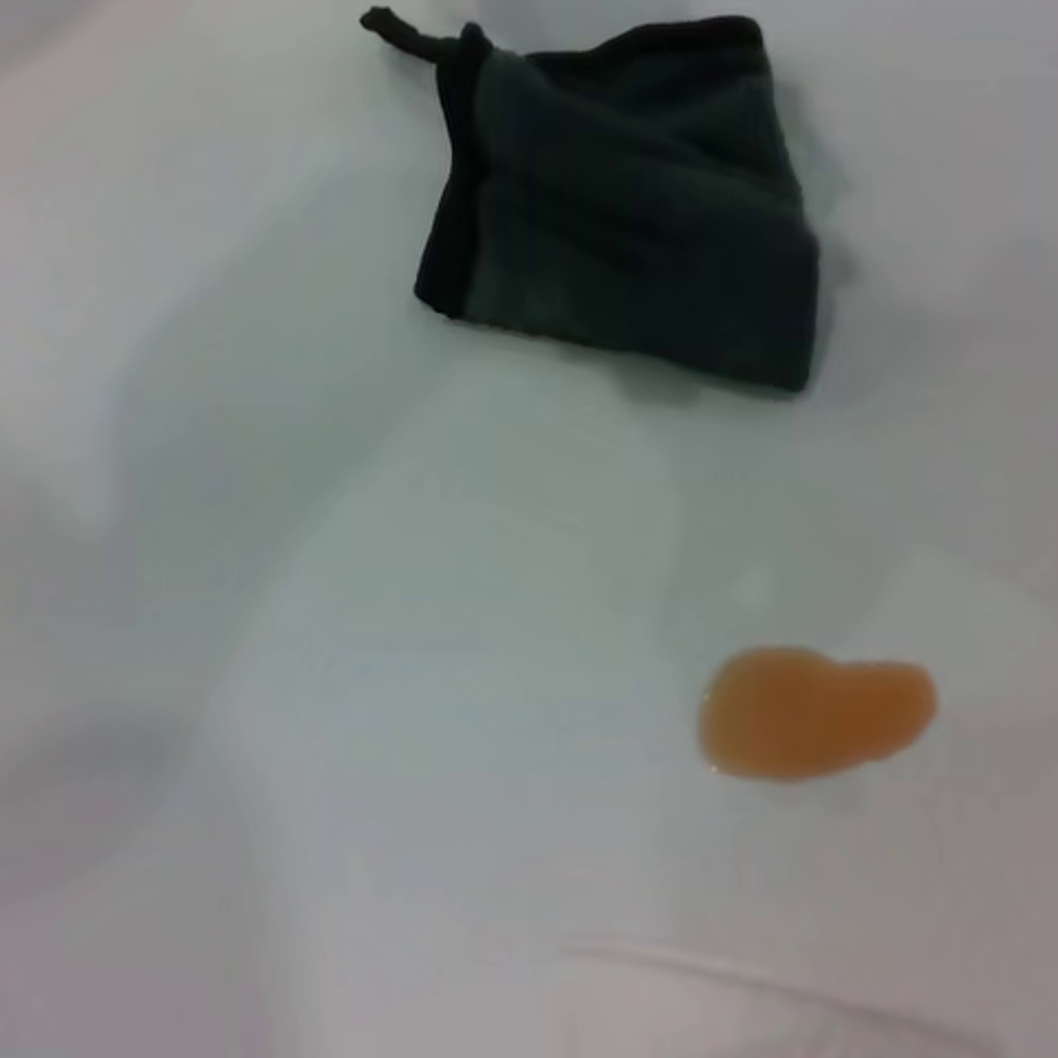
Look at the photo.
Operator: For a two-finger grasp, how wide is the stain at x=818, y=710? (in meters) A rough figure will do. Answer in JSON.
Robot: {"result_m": 0.03}
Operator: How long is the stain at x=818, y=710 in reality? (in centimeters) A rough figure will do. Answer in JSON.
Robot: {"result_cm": 5}
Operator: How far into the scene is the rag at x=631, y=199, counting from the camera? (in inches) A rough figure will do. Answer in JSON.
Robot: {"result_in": 13}
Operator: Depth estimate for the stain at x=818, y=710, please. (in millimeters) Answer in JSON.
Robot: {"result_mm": 292}
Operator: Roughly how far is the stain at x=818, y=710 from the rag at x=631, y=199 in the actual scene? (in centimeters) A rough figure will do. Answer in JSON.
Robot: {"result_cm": 14}
